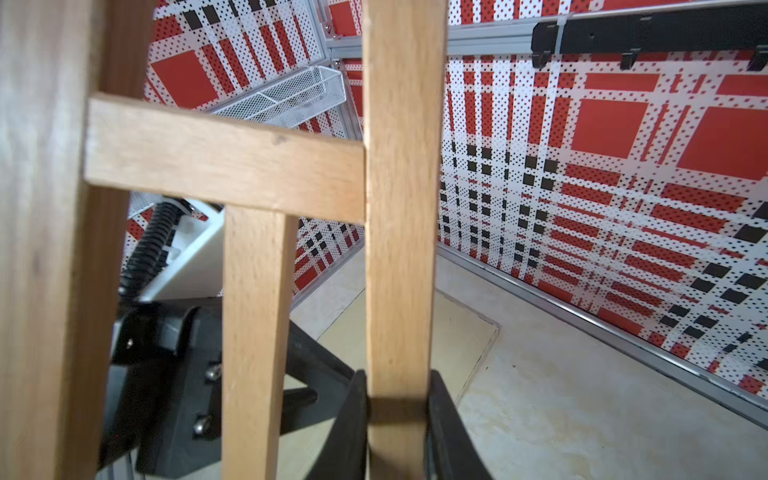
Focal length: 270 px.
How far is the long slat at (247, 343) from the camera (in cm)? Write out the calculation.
Physical size: about 1.9 cm
Opposite edges: (223, 341), (286, 347)
Apparent size = sqrt((286 - 223)^2 + (347 - 341)^2) = 63 px
Depth = focal length * physical size / apparent size = 270 * 1.9 / 63 = 8.1 cm
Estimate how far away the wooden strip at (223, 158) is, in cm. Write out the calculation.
Physical size: about 6.6 cm
Opposite edges: (88, 137), (363, 180)
Apparent size = sqrt((363 - 88)^2 + (180 - 137)^2) = 278 px
Depth = focal length * physical size / apparent size = 270 * 6.6 / 278 = 6.4 cm
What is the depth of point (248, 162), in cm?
6.6
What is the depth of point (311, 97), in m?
0.574
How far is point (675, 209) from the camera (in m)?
0.357
